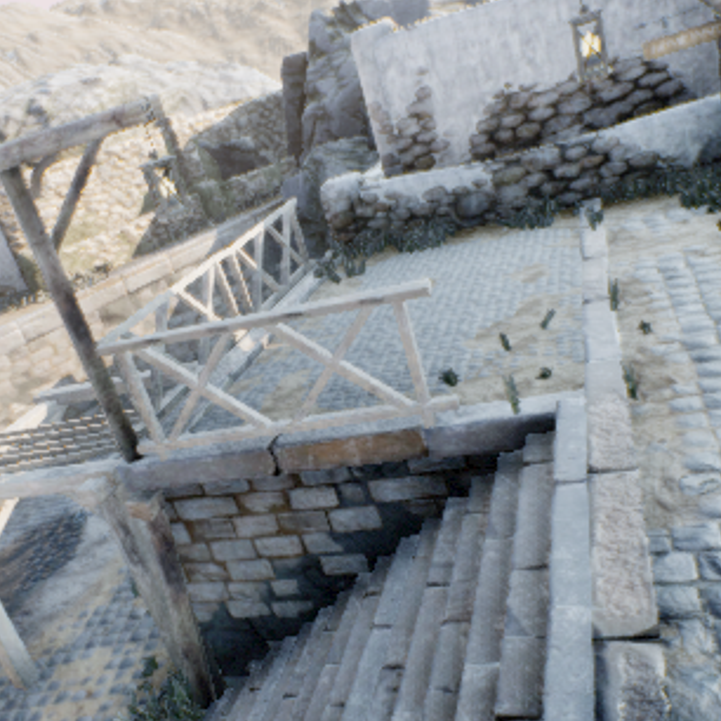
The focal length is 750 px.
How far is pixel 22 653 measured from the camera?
30.9 feet

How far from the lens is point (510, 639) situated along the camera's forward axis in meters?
3.87

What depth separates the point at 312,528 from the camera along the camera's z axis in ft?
22.4

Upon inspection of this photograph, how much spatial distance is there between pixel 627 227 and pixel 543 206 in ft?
6.80

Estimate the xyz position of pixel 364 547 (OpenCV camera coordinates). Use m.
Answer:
(0.01, 1.72, 6.78)

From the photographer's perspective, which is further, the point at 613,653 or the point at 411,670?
the point at 411,670

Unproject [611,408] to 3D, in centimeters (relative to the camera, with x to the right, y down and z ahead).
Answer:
(172, 36, 541)

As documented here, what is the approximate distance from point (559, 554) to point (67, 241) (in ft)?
62.3

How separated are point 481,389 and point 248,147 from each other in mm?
19875

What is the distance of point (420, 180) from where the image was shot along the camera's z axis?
12.2m

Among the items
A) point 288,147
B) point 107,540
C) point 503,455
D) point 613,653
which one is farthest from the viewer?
point 288,147

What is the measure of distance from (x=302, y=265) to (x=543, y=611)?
878cm

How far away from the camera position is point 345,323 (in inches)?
366

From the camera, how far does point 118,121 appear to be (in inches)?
253

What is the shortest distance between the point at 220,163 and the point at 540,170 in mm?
14914

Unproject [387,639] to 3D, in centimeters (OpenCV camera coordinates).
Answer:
(18, 206, 543)

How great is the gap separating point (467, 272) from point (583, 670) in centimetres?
702

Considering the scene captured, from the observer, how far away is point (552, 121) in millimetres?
11600

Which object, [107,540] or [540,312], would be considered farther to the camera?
[107,540]

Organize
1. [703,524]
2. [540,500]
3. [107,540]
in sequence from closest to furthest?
1. [703,524]
2. [540,500]
3. [107,540]

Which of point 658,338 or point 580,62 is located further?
point 580,62

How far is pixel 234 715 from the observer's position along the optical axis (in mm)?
7098

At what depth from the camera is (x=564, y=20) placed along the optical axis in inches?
434
